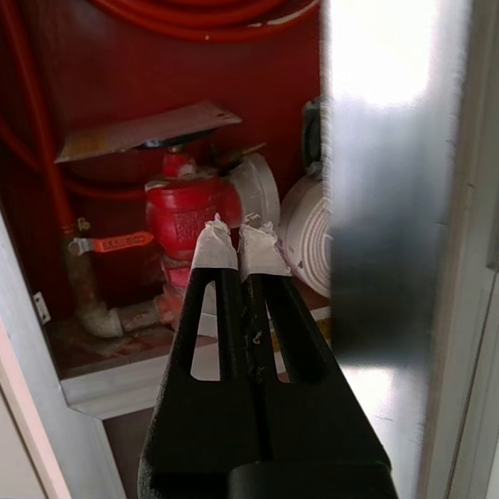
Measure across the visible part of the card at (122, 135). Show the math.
Physical size ~ 19.7 cm
Edges: (61, 149), (230, 111)
Apparent size = sqrt((230 - 61)**2 + (149 - 111)**2) = 173 px
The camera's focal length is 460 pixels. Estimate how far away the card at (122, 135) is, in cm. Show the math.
Depth = focal length * physical size / apparent size = 460 * 19.7 / 173 = 52.4 cm
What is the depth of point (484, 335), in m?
0.661
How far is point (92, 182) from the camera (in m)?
0.611
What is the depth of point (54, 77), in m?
0.563
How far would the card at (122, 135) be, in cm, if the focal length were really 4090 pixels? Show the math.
Depth = focal length * physical size / apparent size = 4090 * 19.7 / 173 = 465.7 cm
